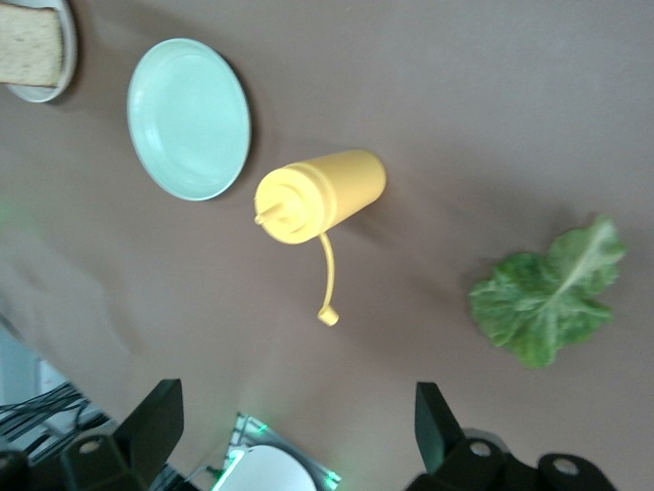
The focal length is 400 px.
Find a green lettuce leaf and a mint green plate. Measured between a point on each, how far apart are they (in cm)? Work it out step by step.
Green lettuce leaf: at (534, 309), depth: about 40.0 cm
Mint green plate: at (187, 102), depth: about 51.7 cm
Difference in the image plane: about 47.0 cm
Depth difference = 51.7 - 40.0 = 11.7 cm
Total distance = sqrt(difference in the image plane^2 + depth difference^2) = sqrt(47.0^2 + 11.7^2) = 48.4 cm
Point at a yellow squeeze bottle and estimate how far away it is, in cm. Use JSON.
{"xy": [308, 196], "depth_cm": 30.5}
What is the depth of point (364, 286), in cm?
49.4
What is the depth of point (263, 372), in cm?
61.5
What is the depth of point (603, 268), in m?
0.36
